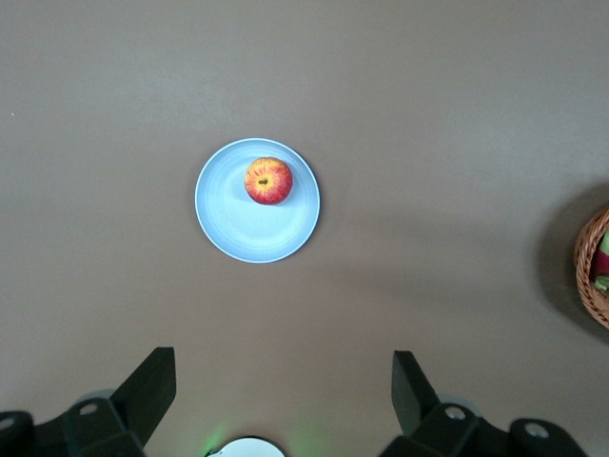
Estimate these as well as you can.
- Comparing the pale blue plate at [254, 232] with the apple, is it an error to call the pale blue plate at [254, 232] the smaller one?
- Yes
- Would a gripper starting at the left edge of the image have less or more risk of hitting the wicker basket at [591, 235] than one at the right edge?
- Less
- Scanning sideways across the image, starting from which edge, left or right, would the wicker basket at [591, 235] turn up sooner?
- Right
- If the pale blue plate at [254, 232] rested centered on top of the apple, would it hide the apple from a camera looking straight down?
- Yes
